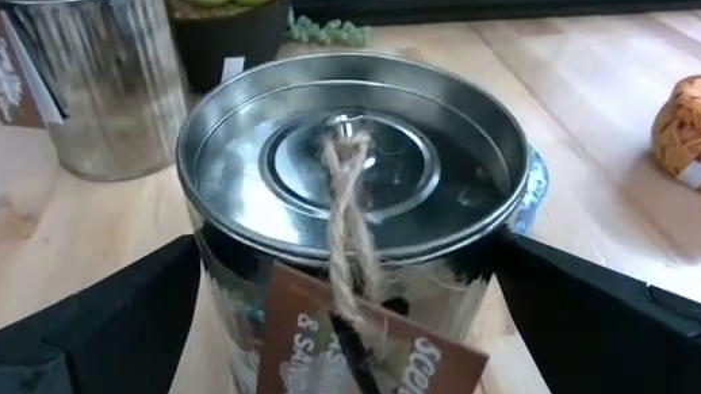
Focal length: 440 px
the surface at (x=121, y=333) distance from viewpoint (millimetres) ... 67
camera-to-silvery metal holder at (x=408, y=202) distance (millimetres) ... 95
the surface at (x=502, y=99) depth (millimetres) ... 284
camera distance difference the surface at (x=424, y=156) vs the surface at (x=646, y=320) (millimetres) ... 36
